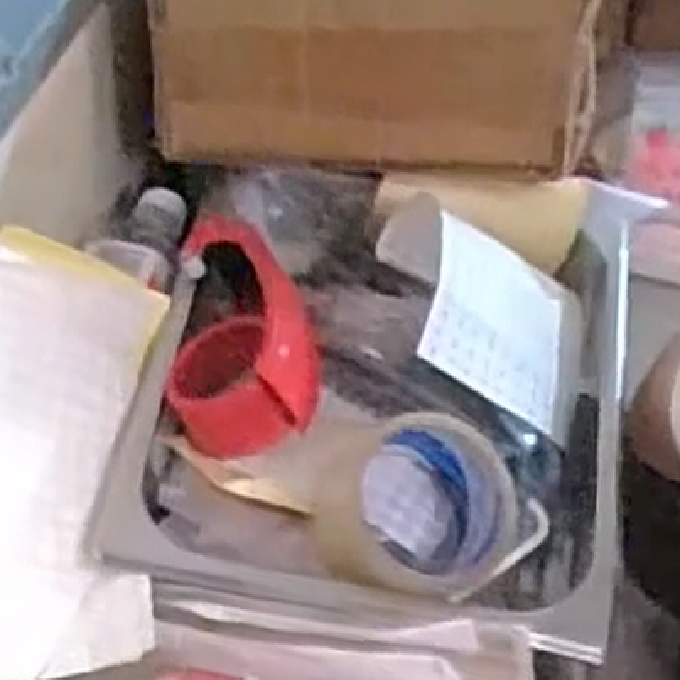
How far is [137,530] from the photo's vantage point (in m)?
0.65

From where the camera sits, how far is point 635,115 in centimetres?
99.0

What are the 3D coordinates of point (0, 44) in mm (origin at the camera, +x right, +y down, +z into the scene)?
(-172, -149, 679)

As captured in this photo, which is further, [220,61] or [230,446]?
[220,61]

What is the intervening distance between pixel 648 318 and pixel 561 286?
14.1 centimetres

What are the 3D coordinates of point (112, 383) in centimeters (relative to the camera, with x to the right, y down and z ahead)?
(-12.3, 2.4, 70.8)

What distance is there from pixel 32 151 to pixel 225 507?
223mm

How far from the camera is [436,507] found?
2.273ft

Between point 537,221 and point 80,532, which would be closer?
point 80,532

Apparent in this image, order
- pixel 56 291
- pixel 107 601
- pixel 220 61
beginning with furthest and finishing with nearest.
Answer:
pixel 220 61, pixel 56 291, pixel 107 601

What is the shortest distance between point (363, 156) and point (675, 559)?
12.74 inches

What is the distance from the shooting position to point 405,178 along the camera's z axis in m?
0.82

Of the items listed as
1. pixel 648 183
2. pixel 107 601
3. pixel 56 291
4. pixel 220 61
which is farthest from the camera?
pixel 648 183

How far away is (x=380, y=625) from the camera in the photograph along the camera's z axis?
2.051 ft

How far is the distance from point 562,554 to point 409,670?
0.13m

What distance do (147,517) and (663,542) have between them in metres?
0.36

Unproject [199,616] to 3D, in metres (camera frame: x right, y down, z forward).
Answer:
(-0.068, 0.134, 0.630)

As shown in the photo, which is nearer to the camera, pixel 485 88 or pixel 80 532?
pixel 80 532

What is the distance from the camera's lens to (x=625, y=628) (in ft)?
2.80

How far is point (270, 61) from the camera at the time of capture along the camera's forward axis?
795mm

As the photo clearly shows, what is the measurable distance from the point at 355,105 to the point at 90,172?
166 mm

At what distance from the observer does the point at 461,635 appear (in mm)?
611

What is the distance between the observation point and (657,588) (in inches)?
33.34
